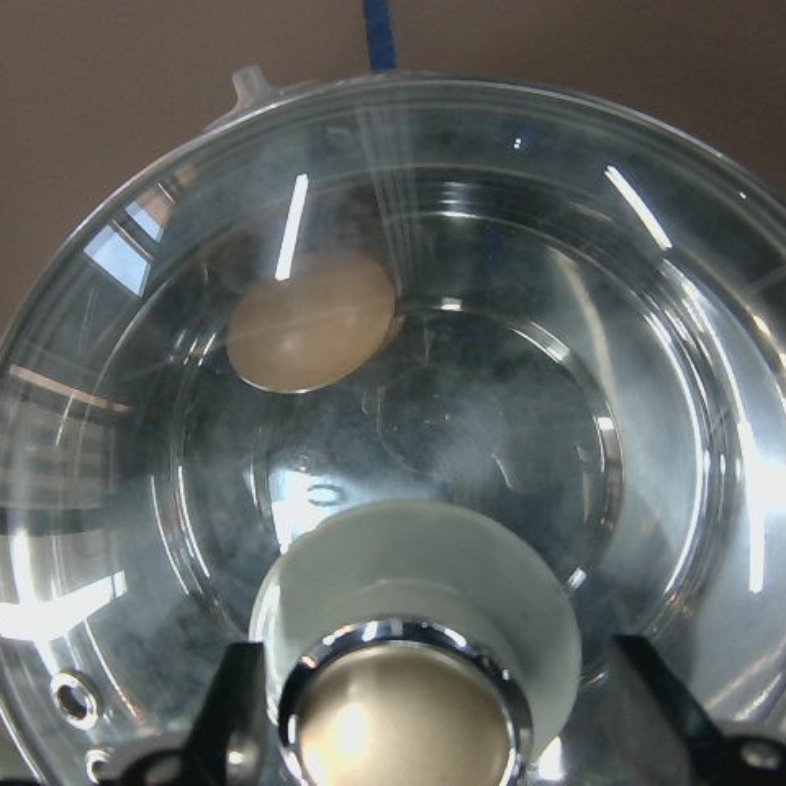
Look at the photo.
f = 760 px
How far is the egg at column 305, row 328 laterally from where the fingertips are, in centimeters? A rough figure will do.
Roughly 4 centimeters left.

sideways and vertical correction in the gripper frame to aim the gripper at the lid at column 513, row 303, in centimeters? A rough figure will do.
The gripper should go 3 centimeters right and 8 centimeters up.

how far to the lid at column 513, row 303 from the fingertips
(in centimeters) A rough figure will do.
14 centimeters from the fingertips.

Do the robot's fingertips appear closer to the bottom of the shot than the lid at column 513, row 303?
Yes.

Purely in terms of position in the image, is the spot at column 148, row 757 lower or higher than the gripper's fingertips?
The spot at column 148, row 757 is lower in the image.

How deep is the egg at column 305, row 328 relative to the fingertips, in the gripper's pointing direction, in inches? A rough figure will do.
The egg at column 305, row 328 is 4 inches ahead.

